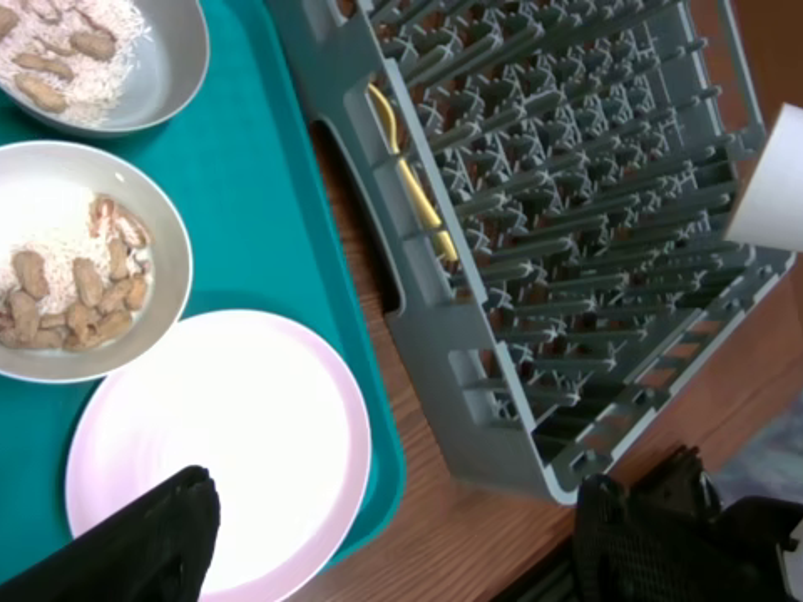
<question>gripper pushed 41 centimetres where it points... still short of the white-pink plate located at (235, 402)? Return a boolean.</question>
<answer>false</answer>
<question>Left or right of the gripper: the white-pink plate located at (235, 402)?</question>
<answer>left</answer>
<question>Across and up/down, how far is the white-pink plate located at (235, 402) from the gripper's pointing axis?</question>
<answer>10.5 centimetres left / 14.0 centimetres down</answer>
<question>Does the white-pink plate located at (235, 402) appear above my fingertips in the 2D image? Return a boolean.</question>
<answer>true</answer>
